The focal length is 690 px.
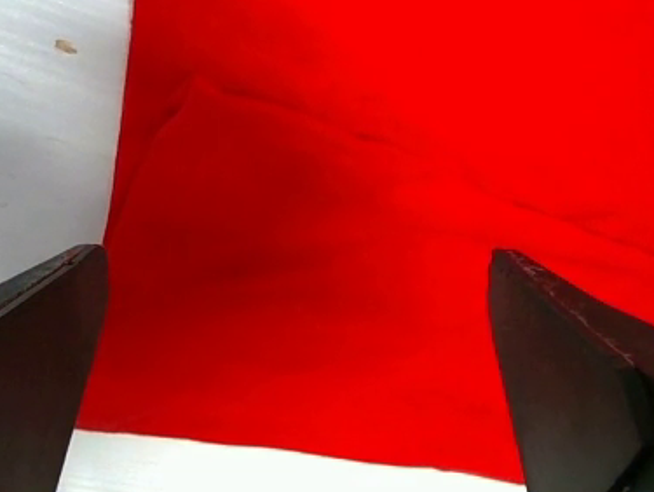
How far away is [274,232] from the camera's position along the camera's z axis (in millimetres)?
233

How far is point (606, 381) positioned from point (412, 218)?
0.154m

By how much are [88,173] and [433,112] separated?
11.2 cm

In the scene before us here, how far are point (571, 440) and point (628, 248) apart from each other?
7.22 inches

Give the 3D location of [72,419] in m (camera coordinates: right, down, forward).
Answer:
(-0.050, 0.034, 0.136)

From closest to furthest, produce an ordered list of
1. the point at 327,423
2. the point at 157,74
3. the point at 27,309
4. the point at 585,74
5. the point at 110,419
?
the point at 27,309 < the point at 157,74 < the point at 585,74 < the point at 110,419 < the point at 327,423

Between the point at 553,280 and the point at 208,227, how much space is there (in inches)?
5.16

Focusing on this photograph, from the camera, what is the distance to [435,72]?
0.217 m

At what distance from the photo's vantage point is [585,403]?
97 millimetres

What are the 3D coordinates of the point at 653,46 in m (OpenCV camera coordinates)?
(0.110, -0.068, 0.227)

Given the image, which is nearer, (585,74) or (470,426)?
(585,74)

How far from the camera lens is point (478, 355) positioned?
27.8 cm

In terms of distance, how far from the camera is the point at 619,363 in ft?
0.283

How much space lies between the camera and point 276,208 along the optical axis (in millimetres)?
228

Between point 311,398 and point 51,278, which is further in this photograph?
point 311,398

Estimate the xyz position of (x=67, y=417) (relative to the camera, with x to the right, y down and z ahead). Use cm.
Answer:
(-5.0, 3.3, 13.3)

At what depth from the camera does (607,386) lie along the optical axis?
0.292 feet

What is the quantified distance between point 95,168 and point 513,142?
139 mm

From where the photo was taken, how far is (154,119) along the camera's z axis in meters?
0.206

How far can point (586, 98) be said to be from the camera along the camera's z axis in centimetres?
23.2

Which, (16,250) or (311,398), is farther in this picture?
(311,398)

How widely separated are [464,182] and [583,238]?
2.21 inches

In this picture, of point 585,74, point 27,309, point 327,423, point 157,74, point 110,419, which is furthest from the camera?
point 327,423
